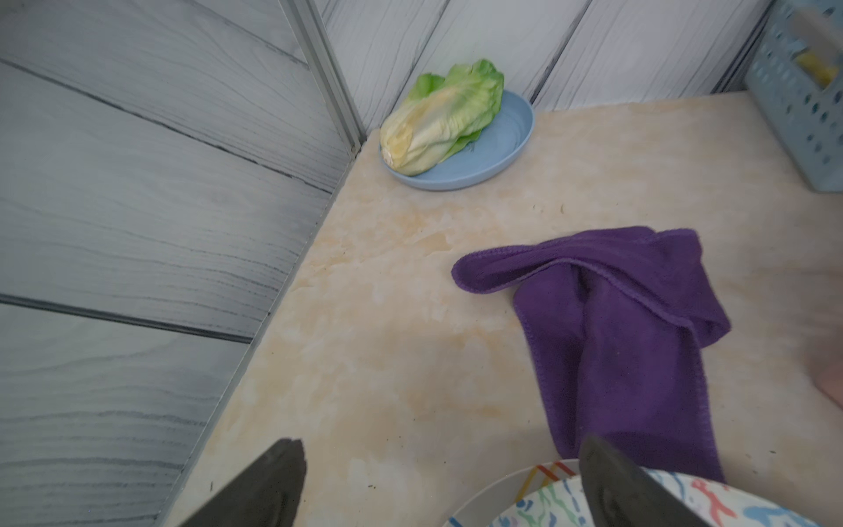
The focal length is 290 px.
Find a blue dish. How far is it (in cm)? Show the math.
Position in the image: (490, 154)
Edges: (406, 183), (534, 114)
Size in the image = √((534 − 406)² + (183 − 114)²) = 145 px
True size ≈ 17.1 cm
Depth = focal length × true size / size in the image = 290 × 17.1 / 145 = 34.2 cm
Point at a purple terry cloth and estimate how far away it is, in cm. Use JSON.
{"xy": [619, 310], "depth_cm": 19.5}
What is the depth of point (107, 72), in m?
0.221
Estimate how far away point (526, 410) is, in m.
0.197
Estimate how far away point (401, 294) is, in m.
0.268
